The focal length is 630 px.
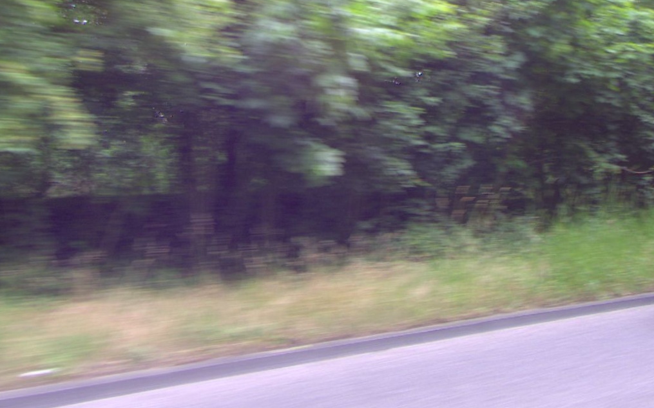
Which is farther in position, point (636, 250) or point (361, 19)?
point (636, 250)

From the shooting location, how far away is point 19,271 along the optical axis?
610cm

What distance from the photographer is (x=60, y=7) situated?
6245mm

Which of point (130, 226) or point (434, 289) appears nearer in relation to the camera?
point (434, 289)

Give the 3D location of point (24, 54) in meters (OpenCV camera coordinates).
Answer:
(-2.28, -1.09, 4.49)

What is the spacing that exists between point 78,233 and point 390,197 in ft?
18.7

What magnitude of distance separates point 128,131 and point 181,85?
1.19 m

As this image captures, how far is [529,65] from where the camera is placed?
10.2 m

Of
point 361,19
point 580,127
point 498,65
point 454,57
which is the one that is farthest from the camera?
point 580,127

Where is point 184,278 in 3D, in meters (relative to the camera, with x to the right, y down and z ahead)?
(-1.61, 0.81, 7.05)

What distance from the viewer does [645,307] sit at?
26.3 ft

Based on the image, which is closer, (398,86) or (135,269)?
(135,269)

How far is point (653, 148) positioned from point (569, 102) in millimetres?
3146

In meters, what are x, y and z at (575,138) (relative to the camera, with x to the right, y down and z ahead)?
(4.12, -1.09, 11.51)

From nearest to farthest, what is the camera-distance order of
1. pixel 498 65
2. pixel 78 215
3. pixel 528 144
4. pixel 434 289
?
1. pixel 434 289
2. pixel 78 215
3. pixel 498 65
4. pixel 528 144

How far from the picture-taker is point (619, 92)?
39.2 ft

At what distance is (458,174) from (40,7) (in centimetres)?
848

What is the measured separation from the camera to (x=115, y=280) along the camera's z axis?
264 inches

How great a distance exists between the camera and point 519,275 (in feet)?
25.3

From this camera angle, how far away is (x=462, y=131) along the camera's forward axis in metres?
9.76

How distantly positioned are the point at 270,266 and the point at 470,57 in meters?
4.38

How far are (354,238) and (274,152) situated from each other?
219 centimetres

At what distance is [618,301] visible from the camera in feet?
26.7
